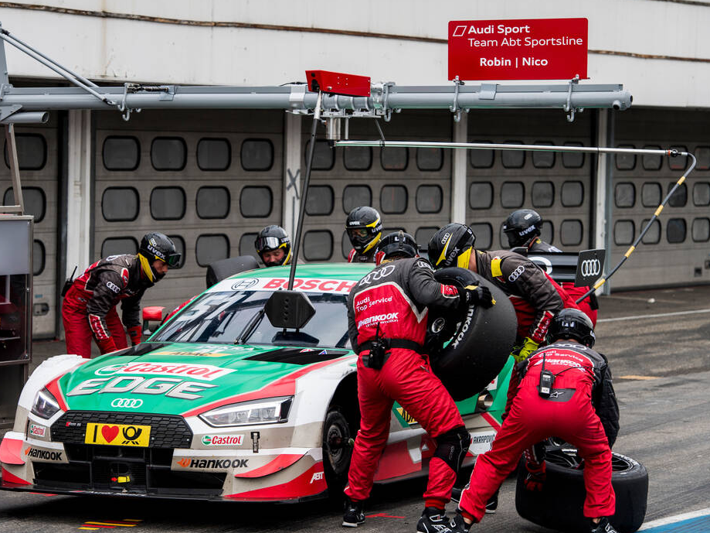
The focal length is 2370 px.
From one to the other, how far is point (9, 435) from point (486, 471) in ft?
10.4

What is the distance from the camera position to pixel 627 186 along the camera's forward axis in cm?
4362

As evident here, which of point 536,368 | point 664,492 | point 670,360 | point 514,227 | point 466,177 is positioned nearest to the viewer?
point 536,368

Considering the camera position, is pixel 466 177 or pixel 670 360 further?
pixel 466 177

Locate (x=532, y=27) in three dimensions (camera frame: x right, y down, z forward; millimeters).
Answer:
(1369, -1839, 18240)

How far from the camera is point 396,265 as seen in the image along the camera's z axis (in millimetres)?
13517

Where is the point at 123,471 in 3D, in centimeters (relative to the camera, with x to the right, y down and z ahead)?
(-129, 114, 1320)

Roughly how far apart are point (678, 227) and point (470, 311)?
32.4 m

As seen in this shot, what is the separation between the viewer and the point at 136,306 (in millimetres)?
20560

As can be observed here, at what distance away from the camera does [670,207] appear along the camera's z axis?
148ft

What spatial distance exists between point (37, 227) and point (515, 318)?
15.8m

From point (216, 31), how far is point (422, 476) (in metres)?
16.0

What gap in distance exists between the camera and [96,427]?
523 inches

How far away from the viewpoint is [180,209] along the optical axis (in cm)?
3194

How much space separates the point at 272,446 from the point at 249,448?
15 centimetres

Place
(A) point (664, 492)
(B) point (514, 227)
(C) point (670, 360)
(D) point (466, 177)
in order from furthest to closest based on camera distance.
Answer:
(D) point (466, 177) → (C) point (670, 360) → (B) point (514, 227) → (A) point (664, 492)

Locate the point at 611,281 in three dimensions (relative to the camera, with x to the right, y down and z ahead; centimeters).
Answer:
(467, 28, 4306)

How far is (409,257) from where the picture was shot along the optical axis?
14336 mm

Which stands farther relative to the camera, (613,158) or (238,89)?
(613,158)

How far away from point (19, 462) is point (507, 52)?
20.9 feet

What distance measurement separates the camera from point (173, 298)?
104 ft

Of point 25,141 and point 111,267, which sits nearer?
point 111,267

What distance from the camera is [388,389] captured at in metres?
13.1
